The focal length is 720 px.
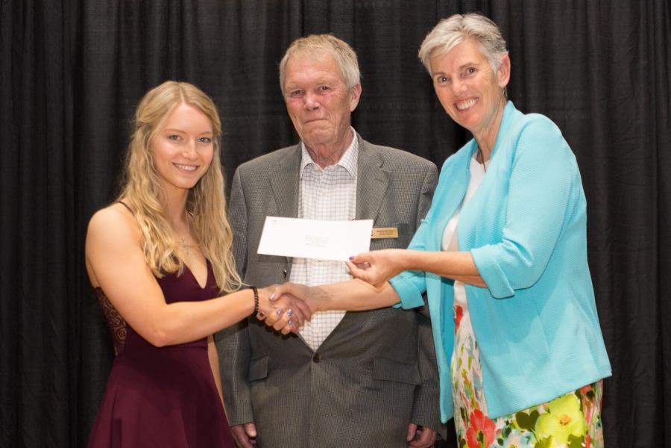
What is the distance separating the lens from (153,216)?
2436 mm

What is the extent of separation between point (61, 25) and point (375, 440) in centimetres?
299

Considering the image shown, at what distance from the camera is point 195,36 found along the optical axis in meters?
4.20

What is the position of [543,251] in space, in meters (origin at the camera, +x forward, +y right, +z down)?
(2.08, 0.60, 0.08)

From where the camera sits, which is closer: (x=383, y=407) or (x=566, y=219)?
(x=566, y=219)

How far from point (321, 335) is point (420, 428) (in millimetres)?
559

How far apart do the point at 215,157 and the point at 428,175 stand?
88 cm

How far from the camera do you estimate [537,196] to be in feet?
6.88

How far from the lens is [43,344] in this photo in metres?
4.20

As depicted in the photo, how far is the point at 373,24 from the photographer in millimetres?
4121

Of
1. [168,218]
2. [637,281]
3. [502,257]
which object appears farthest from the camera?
[637,281]

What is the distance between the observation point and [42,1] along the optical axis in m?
4.20

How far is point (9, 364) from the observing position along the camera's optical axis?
418cm

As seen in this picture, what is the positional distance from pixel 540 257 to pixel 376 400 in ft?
3.36

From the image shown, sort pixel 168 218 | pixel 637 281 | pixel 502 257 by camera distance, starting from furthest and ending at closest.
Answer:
1. pixel 637 281
2. pixel 168 218
3. pixel 502 257

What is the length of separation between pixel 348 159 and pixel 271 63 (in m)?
1.39

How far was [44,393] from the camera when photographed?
419cm

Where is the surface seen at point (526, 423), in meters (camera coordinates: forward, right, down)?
(2.12, 0.56, 0.58)

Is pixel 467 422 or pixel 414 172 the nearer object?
pixel 467 422

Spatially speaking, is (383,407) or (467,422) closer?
(467,422)

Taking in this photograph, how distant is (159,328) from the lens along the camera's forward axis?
228 cm

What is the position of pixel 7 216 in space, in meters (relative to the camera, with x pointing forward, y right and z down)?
(4.20, -1.90, -0.04)

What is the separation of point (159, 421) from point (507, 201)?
4.18 feet
